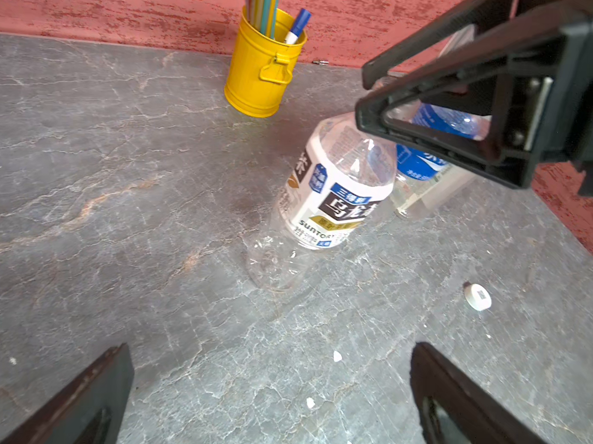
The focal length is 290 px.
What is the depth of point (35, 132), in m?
0.314
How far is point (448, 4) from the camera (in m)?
0.663
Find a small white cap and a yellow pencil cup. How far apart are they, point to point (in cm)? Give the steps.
Small white cap: at (478, 298), depth ≈ 37.3 cm
Yellow pencil cup: at (264, 59), depth ≈ 37.7 cm
Difference in the image plane ≈ 40.1 cm
Depth difference = 37.7 - 37.3 = 0.4 cm
Total distance = √(difference in the image plane² + depth difference²) = √(40.1² + 0.4²) = 40.1 cm
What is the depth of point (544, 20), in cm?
10.4
